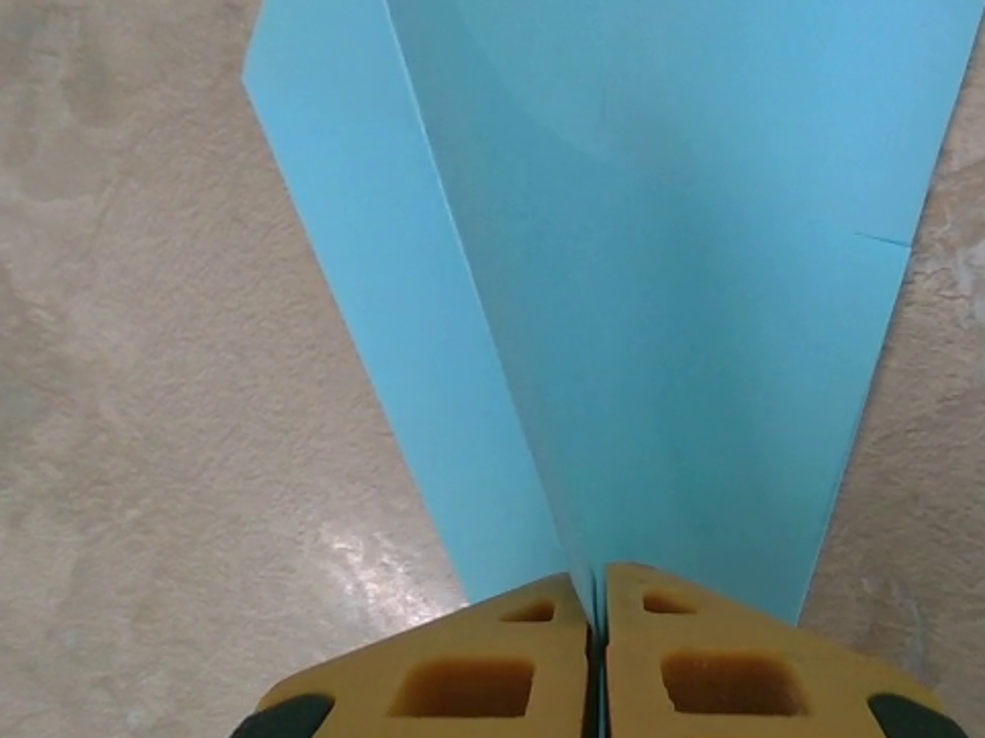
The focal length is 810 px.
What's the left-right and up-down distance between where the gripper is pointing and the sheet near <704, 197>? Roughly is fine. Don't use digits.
one centimetre to the right and four centimetres up
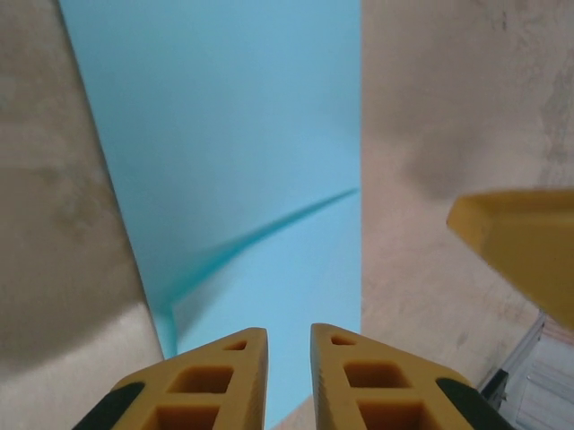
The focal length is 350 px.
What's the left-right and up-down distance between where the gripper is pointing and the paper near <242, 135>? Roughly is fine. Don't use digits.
one centimetre to the left and five centimetres up
